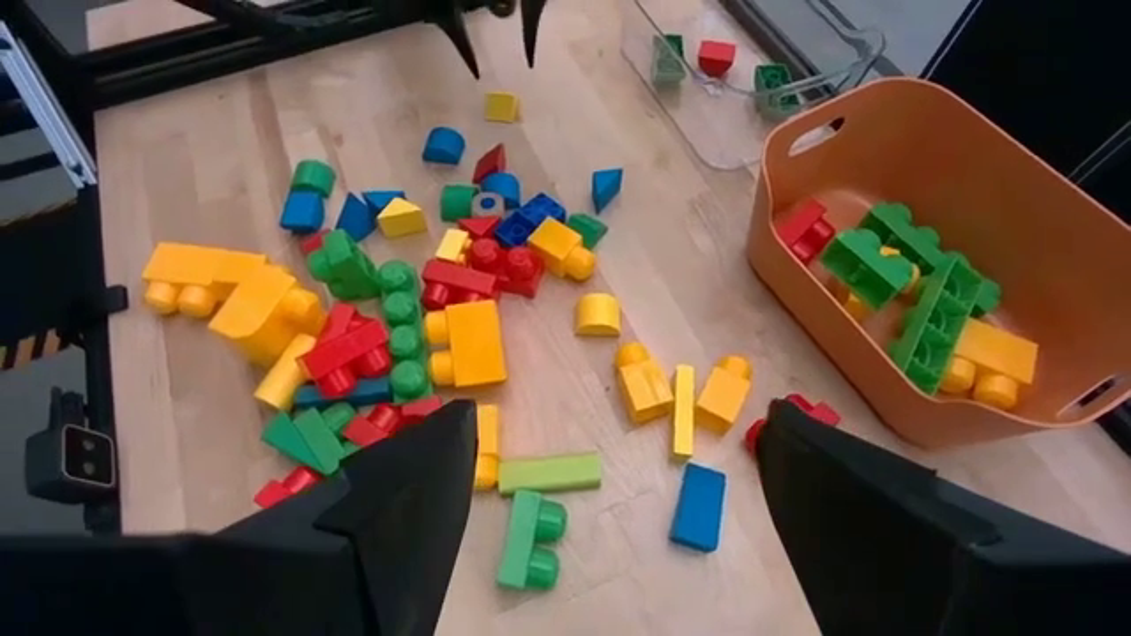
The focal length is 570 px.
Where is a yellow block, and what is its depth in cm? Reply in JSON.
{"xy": [728, 380], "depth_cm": 44.0}
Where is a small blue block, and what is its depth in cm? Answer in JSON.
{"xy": [446, 143], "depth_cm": 57.2}
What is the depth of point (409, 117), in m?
0.616
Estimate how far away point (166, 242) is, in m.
0.502
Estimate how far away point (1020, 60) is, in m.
1.345
